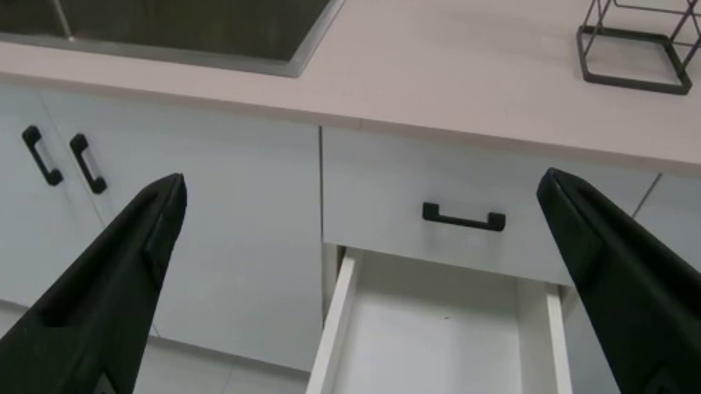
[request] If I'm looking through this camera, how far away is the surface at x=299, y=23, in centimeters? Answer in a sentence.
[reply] The depth of the surface at x=299, y=23 is 90.4 centimetres.
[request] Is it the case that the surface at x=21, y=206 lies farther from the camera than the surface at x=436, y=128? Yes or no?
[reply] Yes.
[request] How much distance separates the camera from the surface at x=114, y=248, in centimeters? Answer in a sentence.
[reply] The estimated depth of the surface at x=114, y=248 from the camera is 9.7 centimetres.
